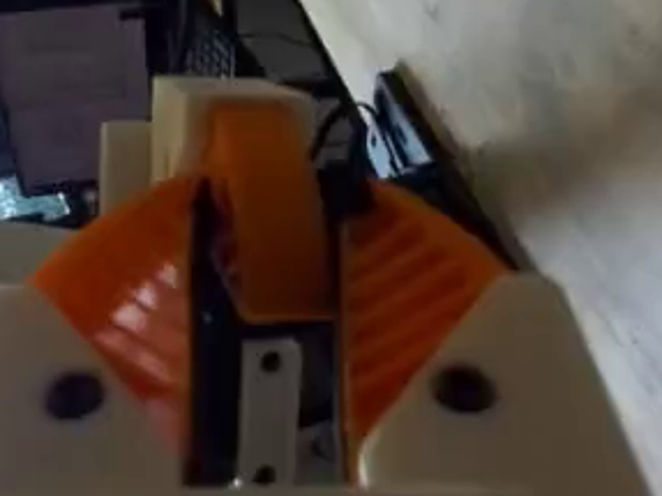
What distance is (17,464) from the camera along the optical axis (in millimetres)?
118

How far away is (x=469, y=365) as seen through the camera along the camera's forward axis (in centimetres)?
14.2

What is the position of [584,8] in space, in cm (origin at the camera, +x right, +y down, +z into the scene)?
(9.4, -9.0, 31.9)

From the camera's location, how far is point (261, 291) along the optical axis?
17.5 centimetres

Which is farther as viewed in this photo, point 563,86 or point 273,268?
point 563,86

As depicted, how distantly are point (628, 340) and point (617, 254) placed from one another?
3.4 centimetres

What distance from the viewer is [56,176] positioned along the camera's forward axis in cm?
126.2

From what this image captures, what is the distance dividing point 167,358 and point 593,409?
0.225 ft

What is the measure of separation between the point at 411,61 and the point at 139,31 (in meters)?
0.694

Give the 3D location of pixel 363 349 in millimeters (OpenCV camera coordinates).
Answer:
(5, 18, 151)

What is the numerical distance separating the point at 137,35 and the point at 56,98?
0.172 metres

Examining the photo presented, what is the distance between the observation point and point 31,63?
113.3 cm

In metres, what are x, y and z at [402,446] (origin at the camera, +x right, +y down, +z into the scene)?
(0.010, 0.028, 0.125)

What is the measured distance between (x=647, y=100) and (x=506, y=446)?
0.672ft

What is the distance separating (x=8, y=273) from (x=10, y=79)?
3.135 ft

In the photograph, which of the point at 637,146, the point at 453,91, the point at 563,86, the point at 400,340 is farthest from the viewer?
the point at 453,91

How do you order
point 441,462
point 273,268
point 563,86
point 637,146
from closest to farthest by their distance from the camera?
point 441,462
point 273,268
point 637,146
point 563,86

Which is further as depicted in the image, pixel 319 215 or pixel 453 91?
pixel 453 91

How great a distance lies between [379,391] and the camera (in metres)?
0.142

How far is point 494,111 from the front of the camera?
1.312 feet

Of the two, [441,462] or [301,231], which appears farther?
[301,231]

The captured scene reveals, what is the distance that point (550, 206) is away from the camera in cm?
37.2

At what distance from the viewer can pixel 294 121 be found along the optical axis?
0.624 feet
